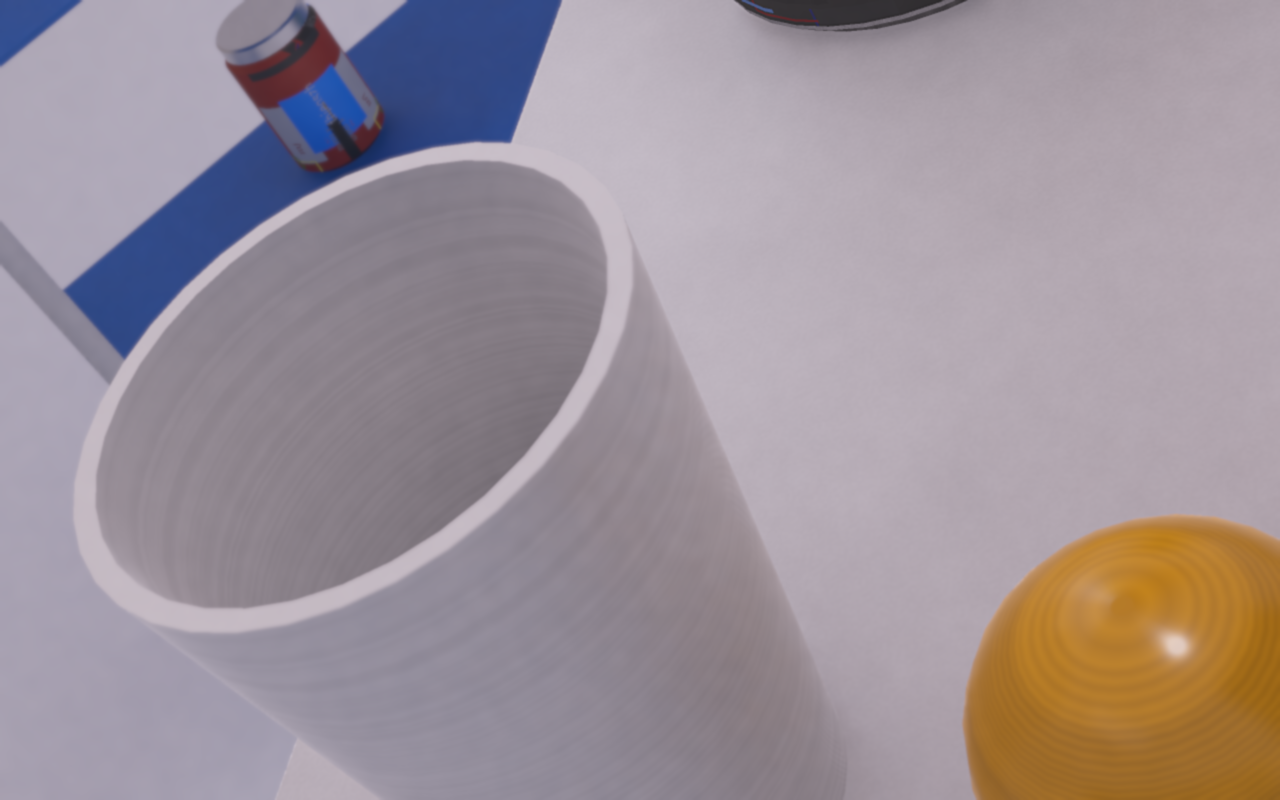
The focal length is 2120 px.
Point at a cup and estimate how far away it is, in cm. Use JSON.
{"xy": [396, 429], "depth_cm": 28.5}
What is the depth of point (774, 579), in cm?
27.1
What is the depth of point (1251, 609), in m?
0.23
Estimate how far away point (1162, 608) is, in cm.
22.7
